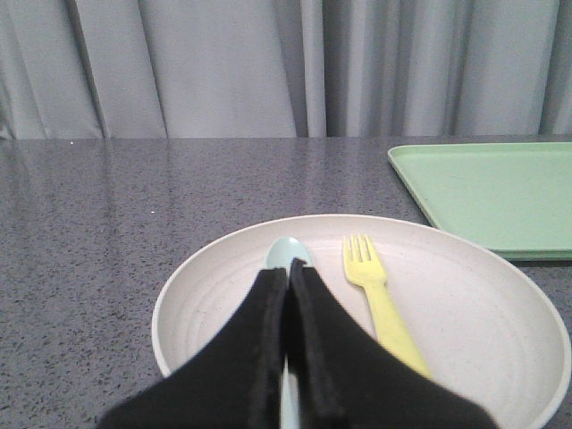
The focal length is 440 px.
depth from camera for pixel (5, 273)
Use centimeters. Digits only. 31.1
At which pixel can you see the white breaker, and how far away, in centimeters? not in view
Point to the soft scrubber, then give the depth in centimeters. not found
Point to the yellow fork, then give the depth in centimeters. (374, 296), 25.8cm
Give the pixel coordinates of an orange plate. orange plate not visible
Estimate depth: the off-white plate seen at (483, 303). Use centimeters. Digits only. 25.4
